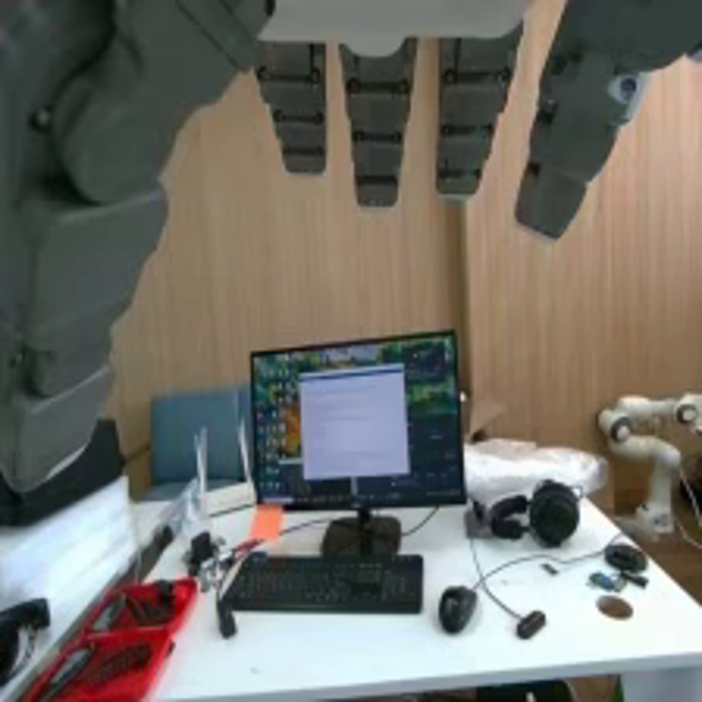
Hey, how wide's the monitor, in centimetres?
Answer:
I'd put it at 52.6 cm.
